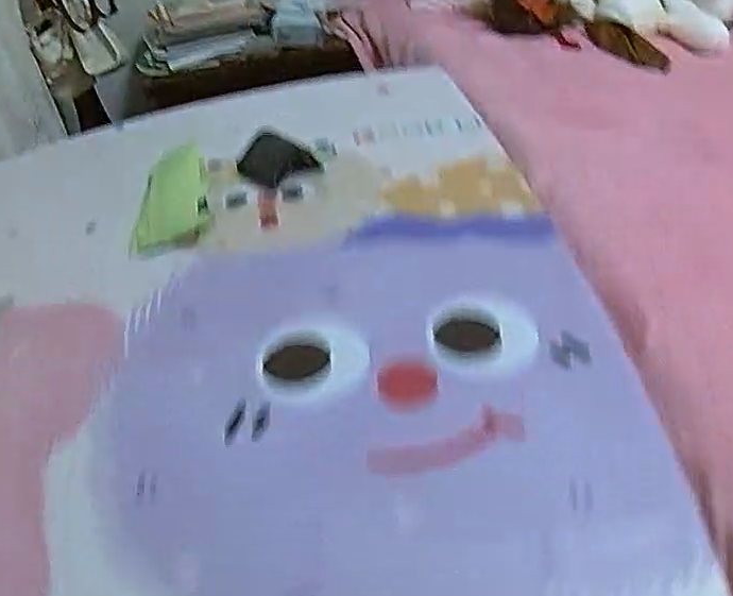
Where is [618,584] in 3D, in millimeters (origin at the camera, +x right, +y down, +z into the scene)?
(118, 122, 258)

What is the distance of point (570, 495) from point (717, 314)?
14.97 inches

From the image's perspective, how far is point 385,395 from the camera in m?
0.349

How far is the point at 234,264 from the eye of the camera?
450mm

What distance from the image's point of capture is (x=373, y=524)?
0.954 feet

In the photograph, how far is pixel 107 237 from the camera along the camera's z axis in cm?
49.9

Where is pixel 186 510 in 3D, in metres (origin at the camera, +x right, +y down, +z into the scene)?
(-0.090, 0.104, 0.303)

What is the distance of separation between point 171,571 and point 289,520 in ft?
0.205

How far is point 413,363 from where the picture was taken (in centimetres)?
36.5

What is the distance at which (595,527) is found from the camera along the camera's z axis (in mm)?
281

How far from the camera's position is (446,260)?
43.1cm

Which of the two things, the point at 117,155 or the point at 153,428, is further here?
the point at 117,155

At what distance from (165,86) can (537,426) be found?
1170 mm

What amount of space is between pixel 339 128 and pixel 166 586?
1.445ft

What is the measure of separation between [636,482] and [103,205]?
0.469m

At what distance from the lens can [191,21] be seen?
4.161ft

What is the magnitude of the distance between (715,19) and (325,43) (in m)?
0.806

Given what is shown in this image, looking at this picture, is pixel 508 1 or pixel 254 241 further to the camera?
pixel 508 1

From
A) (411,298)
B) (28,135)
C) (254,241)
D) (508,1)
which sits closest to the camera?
(411,298)

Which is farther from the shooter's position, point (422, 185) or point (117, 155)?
point (117, 155)

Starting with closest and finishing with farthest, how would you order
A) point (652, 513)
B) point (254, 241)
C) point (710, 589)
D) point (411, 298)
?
1. point (710, 589)
2. point (652, 513)
3. point (411, 298)
4. point (254, 241)

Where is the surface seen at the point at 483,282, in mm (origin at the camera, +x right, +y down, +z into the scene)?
(75, -12, 414)

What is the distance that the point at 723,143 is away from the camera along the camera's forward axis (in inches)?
32.81
